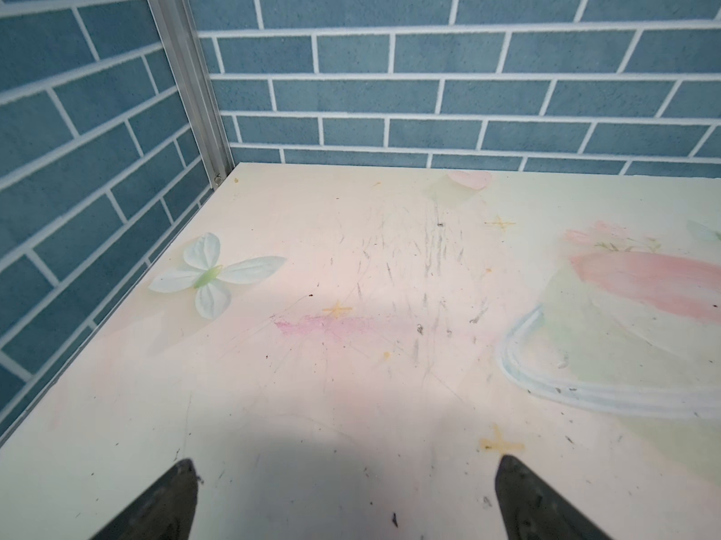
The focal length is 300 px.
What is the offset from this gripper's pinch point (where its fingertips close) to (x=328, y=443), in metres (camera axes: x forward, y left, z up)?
(0.080, 0.013, -0.037)

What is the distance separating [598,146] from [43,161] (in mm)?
592

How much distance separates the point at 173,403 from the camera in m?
0.186

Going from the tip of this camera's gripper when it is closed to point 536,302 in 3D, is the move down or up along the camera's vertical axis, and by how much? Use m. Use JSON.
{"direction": "up", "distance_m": 0.032}

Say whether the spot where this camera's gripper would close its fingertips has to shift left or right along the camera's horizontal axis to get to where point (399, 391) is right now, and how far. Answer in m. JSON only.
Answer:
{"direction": "right", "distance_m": 0.031}

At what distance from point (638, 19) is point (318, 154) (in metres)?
0.368

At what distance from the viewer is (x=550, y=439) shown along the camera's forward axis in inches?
6.83

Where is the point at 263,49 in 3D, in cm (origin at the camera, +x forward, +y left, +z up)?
(39.2, 12.2, 25.3)

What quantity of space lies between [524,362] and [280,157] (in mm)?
414

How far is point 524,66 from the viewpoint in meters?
0.375

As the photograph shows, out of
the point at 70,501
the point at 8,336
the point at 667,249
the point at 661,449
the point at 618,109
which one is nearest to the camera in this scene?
the point at 70,501

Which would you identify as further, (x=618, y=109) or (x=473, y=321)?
(x=618, y=109)

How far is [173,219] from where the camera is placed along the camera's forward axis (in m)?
0.387

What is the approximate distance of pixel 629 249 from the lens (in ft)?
0.982

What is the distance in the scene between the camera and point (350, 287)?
0.263 meters

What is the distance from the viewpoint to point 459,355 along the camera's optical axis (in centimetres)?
21.4

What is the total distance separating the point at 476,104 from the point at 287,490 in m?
0.430

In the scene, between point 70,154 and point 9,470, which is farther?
point 70,154

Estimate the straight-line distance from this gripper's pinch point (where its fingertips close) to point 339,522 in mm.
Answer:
80

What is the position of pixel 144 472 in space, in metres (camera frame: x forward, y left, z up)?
(0.156, 0.122, -0.107)

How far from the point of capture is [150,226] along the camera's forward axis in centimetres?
35.1

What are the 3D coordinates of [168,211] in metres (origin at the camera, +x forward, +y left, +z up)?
(0.379, 0.245, 0.068)

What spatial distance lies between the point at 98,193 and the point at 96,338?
0.479 ft

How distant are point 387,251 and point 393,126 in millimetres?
210

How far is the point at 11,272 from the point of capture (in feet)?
0.718

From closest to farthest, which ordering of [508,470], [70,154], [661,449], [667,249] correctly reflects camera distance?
[508,470] → [661,449] → [70,154] → [667,249]

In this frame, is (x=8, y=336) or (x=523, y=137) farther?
(x=523, y=137)
